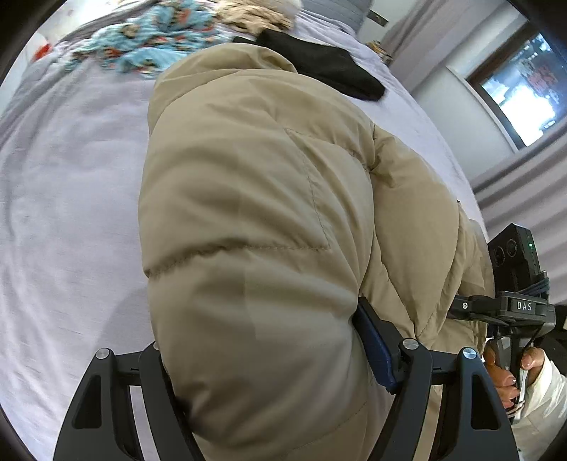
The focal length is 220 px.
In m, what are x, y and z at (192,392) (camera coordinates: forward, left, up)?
(0.062, 0.034, -0.055)

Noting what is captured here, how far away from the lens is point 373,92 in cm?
55.5

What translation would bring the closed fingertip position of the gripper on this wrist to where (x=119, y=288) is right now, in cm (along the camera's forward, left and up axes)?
(5.9, 18.2, -1.5)

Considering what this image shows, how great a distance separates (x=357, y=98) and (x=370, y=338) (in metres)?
0.71

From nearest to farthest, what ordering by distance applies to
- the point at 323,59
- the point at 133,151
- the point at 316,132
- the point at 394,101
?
1. the point at 316,132
2. the point at 133,151
3. the point at 323,59
4. the point at 394,101

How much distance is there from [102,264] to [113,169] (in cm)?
14.1

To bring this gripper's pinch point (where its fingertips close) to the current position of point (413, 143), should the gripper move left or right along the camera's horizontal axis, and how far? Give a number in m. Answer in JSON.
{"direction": "right", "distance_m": 0.430}

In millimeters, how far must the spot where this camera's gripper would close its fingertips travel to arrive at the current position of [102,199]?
267

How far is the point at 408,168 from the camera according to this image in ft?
0.39

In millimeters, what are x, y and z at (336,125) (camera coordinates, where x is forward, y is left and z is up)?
(107, -28, 64)

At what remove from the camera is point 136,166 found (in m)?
0.25

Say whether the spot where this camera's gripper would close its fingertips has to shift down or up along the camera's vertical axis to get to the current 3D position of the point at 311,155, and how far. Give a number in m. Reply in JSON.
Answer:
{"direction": "up", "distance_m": 0.075}

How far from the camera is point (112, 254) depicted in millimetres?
196

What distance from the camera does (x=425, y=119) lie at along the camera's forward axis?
0.78 m

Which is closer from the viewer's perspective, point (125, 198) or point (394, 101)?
point (125, 198)

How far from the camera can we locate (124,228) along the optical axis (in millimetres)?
208

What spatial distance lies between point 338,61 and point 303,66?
19.8cm

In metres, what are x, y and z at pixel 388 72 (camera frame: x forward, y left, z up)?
(0.850, -0.579, 0.948)

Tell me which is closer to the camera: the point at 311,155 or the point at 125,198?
the point at 311,155

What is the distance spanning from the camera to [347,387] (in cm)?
7.9

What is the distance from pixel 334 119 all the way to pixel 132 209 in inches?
9.61

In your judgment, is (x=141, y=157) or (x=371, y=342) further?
(x=141, y=157)

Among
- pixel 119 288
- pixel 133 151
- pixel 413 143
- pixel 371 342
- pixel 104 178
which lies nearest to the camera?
pixel 371 342

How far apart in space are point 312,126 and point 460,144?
148.2 centimetres

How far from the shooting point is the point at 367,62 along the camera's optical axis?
82.4 cm

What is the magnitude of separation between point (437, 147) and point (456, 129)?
24.66 inches

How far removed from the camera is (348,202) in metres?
0.10
